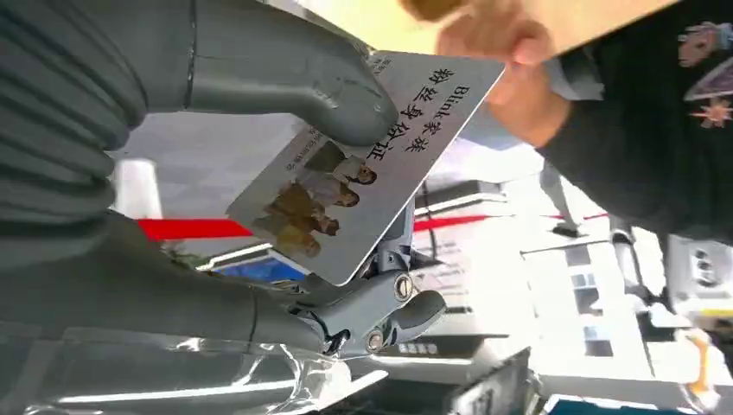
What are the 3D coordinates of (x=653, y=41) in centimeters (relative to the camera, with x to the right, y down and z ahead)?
(50.3, -29.6, 64.9)

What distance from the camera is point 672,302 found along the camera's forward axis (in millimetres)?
1396

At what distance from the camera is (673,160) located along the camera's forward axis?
0.605 m

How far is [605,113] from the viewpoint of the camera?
22.84 inches

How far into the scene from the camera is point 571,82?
0.818 metres

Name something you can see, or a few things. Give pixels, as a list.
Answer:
- white card (372, 173)

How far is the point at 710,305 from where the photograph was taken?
4.316 feet

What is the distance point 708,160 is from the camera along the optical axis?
1.916ft

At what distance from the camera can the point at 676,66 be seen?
0.615 metres

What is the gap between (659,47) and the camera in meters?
0.640

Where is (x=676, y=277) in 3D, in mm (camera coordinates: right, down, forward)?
(1164, 252, 1394)

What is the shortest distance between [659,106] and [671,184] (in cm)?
13.7
